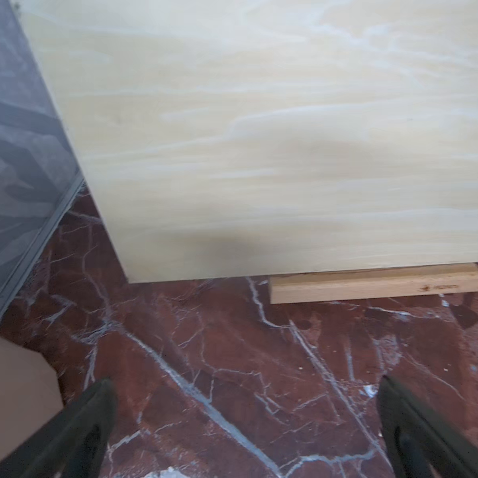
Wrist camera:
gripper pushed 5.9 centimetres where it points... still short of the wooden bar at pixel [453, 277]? Yep.
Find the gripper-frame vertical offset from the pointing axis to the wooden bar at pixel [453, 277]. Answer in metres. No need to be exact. 0.05 metres down.
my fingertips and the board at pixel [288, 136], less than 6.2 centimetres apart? Nope.
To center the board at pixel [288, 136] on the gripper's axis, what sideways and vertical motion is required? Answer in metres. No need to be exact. 0.03 metres to the right, then 0.07 metres up.
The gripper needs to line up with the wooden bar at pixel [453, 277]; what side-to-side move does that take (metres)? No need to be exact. 0.18 metres to the right.
